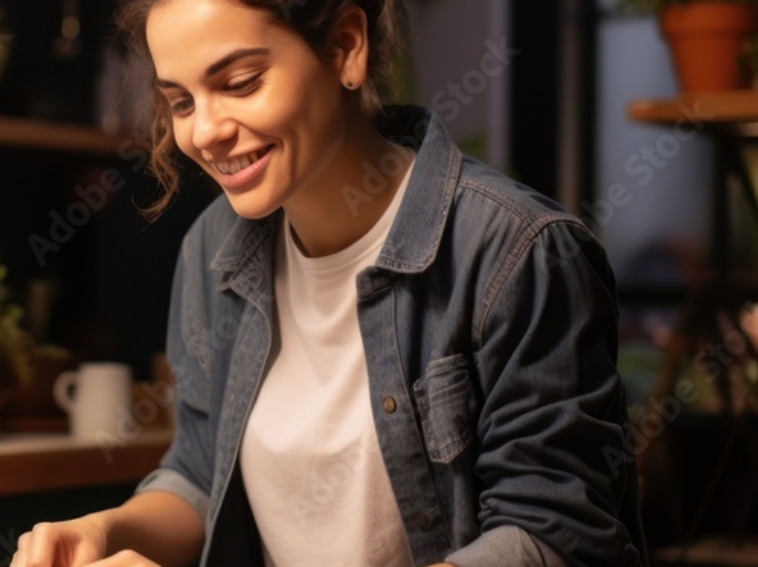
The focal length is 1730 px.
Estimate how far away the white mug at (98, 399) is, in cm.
343.2
